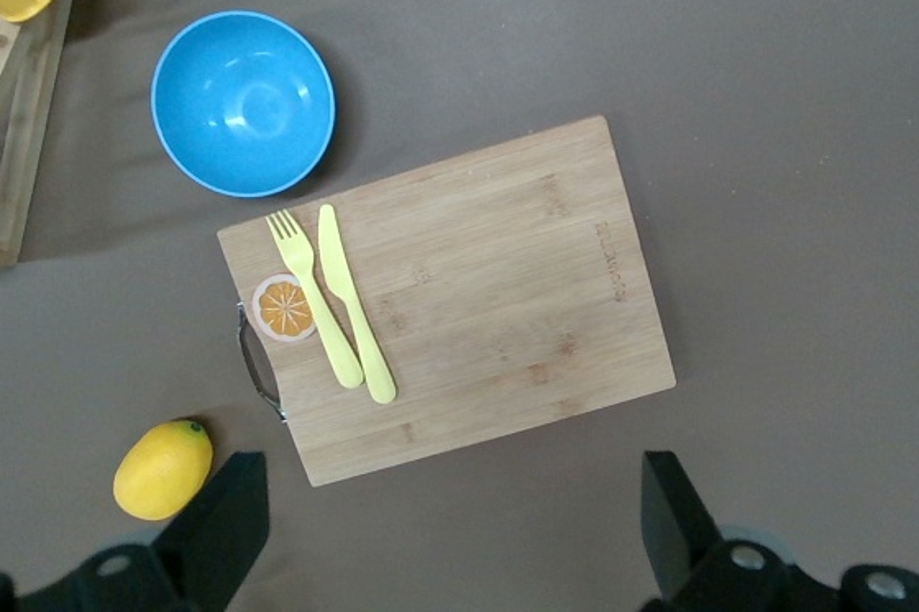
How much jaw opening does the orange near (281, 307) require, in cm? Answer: 4.6 cm or so.
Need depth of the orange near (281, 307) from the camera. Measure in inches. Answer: The depth is 20.5 in.
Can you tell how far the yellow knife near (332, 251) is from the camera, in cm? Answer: The depth is 51.6 cm.
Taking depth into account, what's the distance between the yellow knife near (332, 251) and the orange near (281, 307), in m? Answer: Close to 0.064 m.
